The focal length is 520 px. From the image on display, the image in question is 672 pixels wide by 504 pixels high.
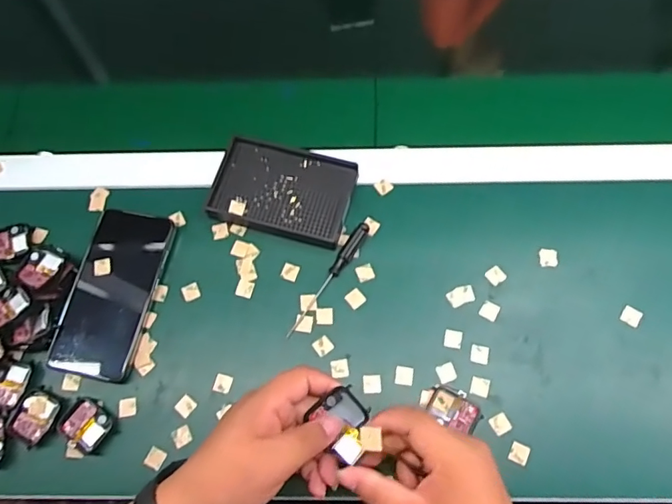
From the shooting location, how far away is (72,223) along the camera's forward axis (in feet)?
1.733

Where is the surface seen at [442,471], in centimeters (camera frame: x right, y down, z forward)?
(7.0, 14.5, 34.2)

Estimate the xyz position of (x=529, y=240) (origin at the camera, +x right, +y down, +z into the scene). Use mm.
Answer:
(192, -12, 515)

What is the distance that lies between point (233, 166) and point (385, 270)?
0.614 feet

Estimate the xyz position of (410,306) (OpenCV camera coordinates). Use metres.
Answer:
(0.071, 0.052, 0.495)

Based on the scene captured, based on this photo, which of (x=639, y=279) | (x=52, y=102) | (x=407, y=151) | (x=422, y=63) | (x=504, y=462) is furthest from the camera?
(x=422, y=63)

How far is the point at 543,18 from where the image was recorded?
147.7 cm

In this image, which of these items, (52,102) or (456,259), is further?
(52,102)

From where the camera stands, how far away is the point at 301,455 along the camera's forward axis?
364 millimetres

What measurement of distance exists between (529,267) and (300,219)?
22.9 cm

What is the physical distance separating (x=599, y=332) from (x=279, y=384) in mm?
303

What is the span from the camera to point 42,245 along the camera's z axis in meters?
0.508

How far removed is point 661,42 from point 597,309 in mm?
1359

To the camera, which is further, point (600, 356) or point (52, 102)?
point (52, 102)

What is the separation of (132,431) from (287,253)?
0.703 ft

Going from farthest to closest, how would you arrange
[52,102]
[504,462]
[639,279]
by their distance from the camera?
1. [52,102]
2. [639,279]
3. [504,462]

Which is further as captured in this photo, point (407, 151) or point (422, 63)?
point (422, 63)

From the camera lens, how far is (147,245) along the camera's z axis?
517 mm

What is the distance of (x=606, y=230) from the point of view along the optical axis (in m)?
0.510

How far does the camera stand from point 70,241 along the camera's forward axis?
51.1 centimetres

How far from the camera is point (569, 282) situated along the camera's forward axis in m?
0.499

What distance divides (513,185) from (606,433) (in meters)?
0.246

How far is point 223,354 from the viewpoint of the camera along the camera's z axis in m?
0.487
